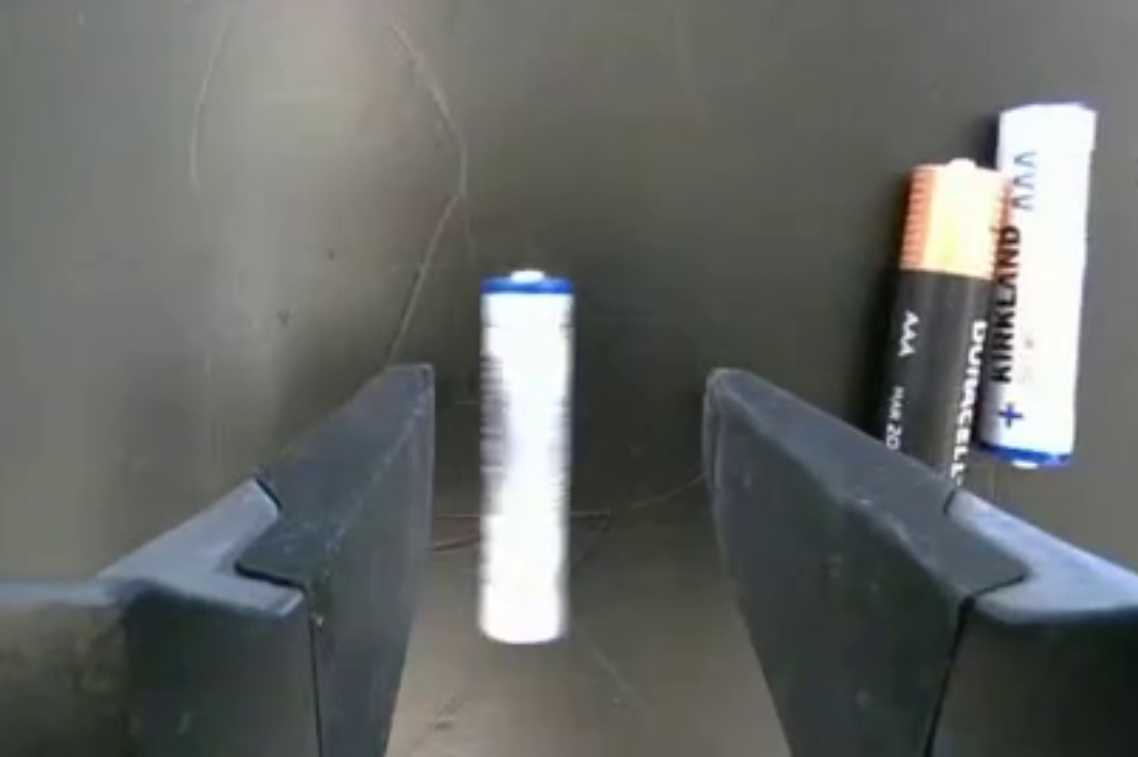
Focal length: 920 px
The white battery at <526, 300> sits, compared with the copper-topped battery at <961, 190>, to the left in the photo.
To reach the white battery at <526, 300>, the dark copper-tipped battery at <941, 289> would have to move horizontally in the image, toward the left.
